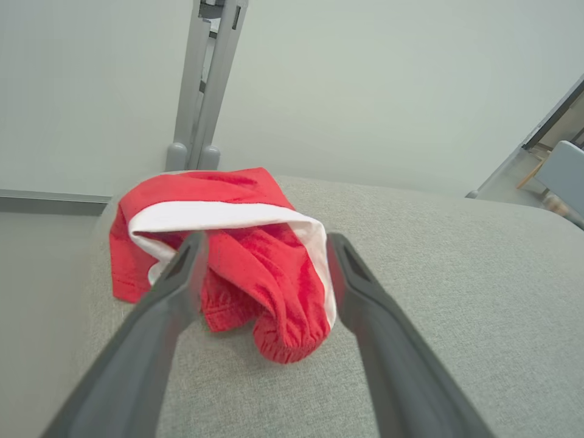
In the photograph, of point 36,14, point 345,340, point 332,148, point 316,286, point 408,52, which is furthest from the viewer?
point 332,148

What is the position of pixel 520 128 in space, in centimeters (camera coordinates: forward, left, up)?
(89.6, -63.5, 25.0)

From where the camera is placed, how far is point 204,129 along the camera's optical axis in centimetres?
62.9

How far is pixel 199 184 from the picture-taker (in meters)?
0.241

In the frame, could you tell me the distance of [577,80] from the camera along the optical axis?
2.721 ft

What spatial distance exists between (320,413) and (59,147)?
656 millimetres

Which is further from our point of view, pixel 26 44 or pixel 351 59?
pixel 351 59

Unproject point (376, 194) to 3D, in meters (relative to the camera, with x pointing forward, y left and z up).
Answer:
(0.491, -0.132, 0.038)

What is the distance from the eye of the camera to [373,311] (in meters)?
0.077

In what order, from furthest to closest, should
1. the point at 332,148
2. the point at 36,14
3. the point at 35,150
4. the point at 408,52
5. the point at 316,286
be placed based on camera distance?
the point at 332,148
the point at 408,52
the point at 35,150
the point at 36,14
the point at 316,286

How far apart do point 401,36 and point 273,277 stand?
64.0 centimetres

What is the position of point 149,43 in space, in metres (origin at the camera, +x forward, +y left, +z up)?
(0.495, 0.242, 0.300)

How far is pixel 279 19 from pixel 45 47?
0.393 m

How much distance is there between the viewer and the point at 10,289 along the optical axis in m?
0.480

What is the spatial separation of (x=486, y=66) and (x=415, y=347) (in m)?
0.861

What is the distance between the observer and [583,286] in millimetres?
473

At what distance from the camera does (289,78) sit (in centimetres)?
61.8

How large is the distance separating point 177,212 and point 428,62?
695mm

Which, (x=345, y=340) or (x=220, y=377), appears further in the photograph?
(x=345, y=340)

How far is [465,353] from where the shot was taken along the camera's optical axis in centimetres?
26.7

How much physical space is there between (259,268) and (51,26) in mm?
552

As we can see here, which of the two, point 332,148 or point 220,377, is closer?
point 220,377

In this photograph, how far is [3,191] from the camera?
1.825 feet
